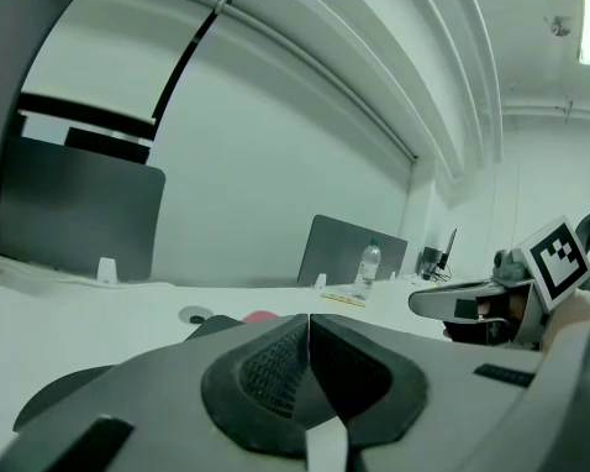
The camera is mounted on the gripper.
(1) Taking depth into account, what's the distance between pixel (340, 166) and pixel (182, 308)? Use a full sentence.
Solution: A string stretched from pixel (340, 166) to pixel (182, 308) would measure 94.8 cm.
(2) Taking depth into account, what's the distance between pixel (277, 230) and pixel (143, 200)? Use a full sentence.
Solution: A string stretched from pixel (277, 230) to pixel (143, 200) would measure 56.2 cm.
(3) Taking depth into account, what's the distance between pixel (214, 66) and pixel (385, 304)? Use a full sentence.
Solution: A string stretched from pixel (214, 66) to pixel (385, 304) would measure 110.9 cm.
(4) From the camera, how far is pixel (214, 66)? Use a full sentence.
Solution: In camera coordinates, pixel (214, 66) has a depth of 52.0 cm.
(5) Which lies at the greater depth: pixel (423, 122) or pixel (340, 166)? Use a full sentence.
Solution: Of pixel (423, 122) and pixel (340, 166), the more distant from the viewpoint is pixel (423, 122).
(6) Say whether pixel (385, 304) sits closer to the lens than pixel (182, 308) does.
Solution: No
